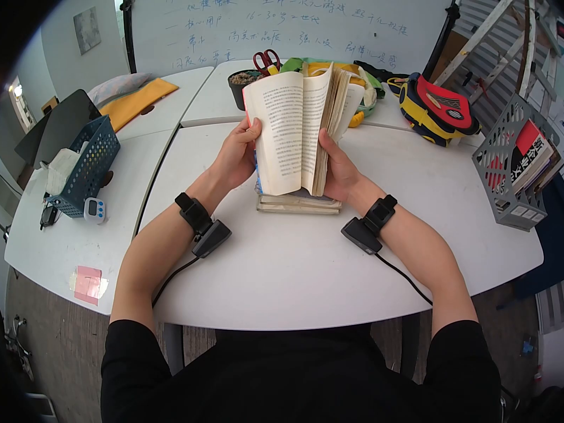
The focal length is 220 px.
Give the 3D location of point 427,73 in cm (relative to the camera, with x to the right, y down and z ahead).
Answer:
(70.7, -72.2, 74.6)

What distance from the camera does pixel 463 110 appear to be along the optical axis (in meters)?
0.452

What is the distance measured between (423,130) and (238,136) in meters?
0.522

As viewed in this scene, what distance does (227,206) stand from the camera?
405mm

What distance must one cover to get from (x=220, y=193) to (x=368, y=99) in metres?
0.502

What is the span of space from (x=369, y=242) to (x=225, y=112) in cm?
49.4

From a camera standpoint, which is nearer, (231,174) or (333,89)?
(333,89)

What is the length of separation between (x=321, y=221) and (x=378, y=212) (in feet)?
0.341

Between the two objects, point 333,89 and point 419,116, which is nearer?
point 333,89

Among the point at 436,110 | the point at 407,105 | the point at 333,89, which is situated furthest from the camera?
the point at 407,105

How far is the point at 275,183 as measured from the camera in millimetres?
340

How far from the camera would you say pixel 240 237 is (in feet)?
1.225

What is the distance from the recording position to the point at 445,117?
1.423 feet

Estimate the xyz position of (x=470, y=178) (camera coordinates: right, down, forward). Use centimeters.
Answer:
(54.8, -10.5, 45.1)

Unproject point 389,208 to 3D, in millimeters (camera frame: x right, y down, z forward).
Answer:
(171, -5, 315)

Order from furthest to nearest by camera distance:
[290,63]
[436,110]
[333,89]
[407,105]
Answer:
[290,63]
[407,105]
[436,110]
[333,89]

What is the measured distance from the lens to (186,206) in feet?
1.026

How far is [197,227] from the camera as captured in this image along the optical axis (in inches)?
12.95

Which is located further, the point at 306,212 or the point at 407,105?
the point at 407,105

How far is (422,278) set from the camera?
28.8 centimetres

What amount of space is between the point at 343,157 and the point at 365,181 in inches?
2.29

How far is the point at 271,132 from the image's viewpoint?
334 mm

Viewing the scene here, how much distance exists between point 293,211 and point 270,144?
0.122 meters
